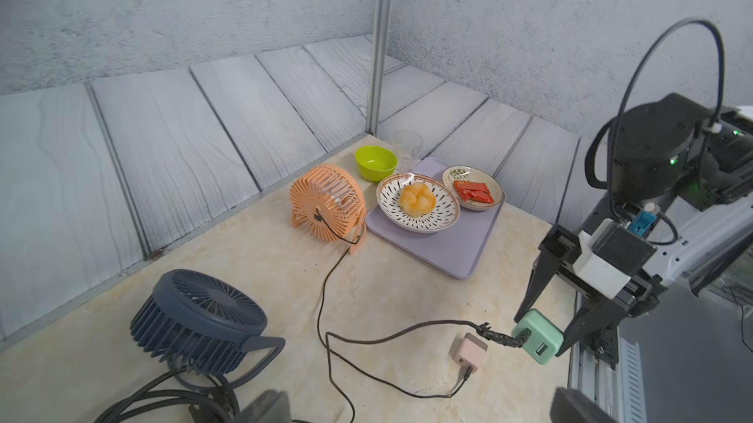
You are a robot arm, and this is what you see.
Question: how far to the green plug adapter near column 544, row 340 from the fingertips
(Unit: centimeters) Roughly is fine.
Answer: 21 cm.

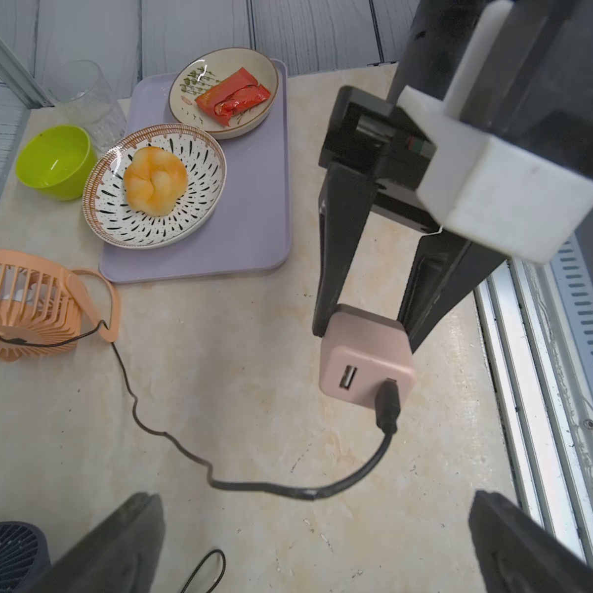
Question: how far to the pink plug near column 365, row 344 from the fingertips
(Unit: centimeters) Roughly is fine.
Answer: 7 cm.

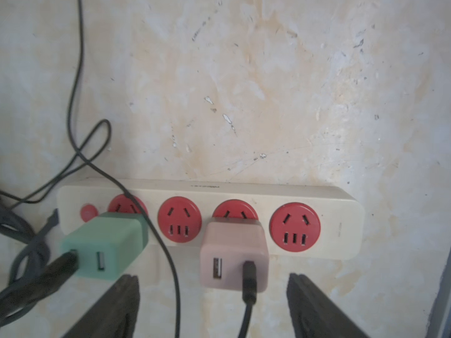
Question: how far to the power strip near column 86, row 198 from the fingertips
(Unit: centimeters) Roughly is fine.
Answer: 13 cm.

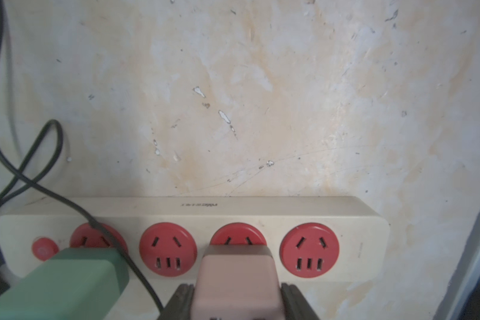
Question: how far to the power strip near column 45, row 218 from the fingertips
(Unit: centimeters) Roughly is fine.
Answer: 11 cm.

